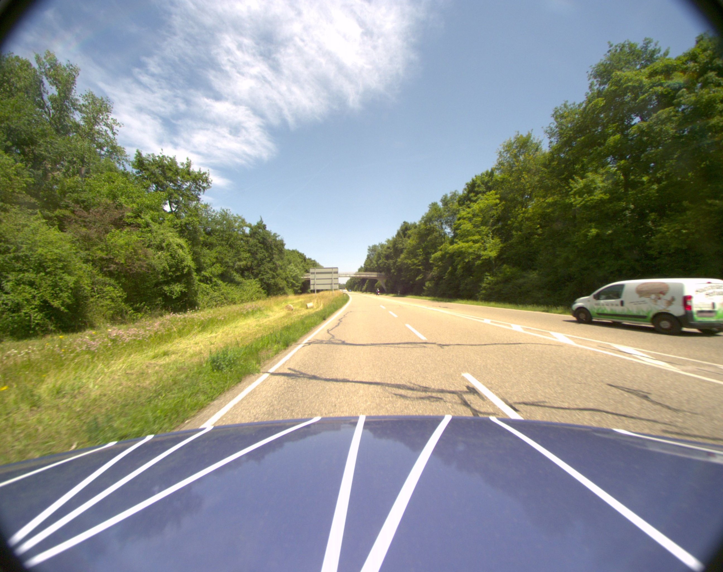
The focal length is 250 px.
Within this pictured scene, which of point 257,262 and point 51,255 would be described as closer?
point 51,255

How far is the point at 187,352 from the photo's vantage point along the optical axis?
286 inches

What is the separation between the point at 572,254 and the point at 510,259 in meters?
11.4

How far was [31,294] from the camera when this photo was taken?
31.0 ft

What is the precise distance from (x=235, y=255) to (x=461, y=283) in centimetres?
3114

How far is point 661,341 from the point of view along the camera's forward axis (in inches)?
282

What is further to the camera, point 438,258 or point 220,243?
point 438,258

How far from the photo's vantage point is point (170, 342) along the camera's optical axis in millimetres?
8216

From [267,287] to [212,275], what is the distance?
1612 cm

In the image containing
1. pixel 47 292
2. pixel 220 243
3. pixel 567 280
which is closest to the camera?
pixel 47 292

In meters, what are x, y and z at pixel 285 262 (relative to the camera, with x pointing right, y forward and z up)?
(-16.67, 54.61, 5.59)

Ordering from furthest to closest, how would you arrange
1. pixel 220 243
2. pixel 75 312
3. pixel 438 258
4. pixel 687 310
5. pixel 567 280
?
pixel 438 258
pixel 220 243
pixel 567 280
pixel 75 312
pixel 687 310

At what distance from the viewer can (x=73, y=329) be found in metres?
11.0

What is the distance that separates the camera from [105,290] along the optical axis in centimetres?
1300

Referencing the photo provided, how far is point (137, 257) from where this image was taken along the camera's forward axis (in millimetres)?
14061

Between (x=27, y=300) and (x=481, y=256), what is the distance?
1414 inches

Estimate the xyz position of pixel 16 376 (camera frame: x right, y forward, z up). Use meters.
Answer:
(-6.79, 4.98, -1.72)

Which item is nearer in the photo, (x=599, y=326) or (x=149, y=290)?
(x=599, y=326)

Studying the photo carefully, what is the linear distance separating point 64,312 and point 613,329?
2101 centimetres

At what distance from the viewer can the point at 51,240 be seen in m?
10.1

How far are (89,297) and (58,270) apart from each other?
3.55 m

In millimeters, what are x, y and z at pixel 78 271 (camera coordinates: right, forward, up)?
(-12123, 10810, 759)

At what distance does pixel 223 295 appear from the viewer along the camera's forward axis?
28669 mm
